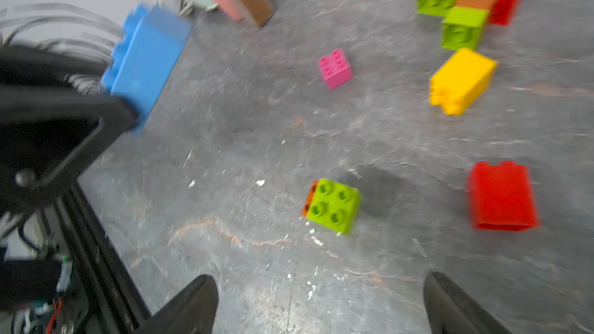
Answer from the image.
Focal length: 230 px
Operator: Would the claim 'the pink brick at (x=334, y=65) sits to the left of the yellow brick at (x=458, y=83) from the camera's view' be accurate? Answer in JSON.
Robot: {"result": "yes"}
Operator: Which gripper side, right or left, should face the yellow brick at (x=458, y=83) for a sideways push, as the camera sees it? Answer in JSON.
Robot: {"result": "right"}
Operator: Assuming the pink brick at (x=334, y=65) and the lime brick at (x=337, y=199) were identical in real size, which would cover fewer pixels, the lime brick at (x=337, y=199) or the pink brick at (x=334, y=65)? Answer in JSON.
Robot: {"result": "the pink brick"}
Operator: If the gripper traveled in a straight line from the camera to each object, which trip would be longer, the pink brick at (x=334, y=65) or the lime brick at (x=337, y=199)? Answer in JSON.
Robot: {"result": "the pink brick"}
